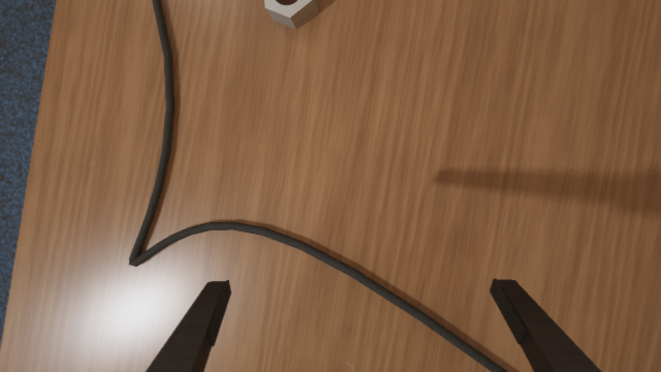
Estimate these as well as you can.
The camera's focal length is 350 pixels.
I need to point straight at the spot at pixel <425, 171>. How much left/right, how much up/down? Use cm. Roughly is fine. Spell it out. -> Right four centimetres; up zero centimetres
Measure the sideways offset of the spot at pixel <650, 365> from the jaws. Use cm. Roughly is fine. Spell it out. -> Right fourteen centimetres
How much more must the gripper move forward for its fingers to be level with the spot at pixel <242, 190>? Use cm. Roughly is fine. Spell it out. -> Nine centimetres
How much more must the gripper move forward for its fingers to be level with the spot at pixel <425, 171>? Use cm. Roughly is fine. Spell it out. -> Eight centimetres
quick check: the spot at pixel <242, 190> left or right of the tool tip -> Left
